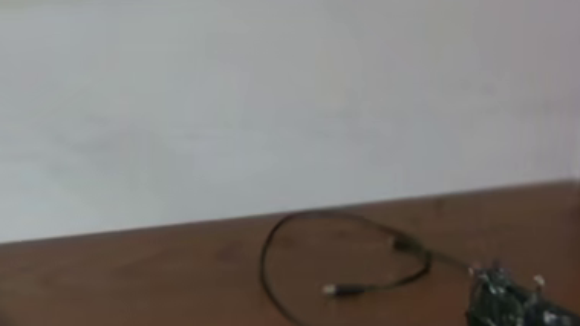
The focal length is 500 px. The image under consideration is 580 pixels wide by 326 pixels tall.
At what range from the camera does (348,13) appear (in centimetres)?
66.6

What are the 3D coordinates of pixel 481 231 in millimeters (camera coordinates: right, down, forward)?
(250, 91, 710)

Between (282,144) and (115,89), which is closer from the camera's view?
(115,89)

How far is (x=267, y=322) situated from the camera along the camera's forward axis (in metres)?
0.564

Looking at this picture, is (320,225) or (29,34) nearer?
(29,34)

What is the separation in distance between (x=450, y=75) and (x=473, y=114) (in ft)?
0.235

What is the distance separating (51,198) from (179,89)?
0.255 m

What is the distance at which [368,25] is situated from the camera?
0.677 meters

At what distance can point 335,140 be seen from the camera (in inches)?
29.08

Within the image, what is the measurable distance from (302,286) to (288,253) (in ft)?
0.235

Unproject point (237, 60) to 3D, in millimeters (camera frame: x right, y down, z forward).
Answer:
(-71, -138, 664)

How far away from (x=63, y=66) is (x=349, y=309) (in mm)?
472

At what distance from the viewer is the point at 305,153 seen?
2.424 ft

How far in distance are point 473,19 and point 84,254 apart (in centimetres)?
63.2

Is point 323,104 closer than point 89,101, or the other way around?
point 89,101

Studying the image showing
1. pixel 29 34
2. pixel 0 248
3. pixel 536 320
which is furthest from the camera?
pixel 0 248

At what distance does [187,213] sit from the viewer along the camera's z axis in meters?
0.744

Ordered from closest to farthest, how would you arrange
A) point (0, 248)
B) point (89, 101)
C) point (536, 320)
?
point (536, 320) → point (89, 101) → point (0, 248)

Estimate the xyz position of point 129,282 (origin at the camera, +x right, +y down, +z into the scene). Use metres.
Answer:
(-0.212, 0.158, 0.634)

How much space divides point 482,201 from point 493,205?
1.6 centimetres

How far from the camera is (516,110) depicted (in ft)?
2.532

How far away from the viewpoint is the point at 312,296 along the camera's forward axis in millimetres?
602

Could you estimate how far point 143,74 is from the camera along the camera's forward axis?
25.48 inches
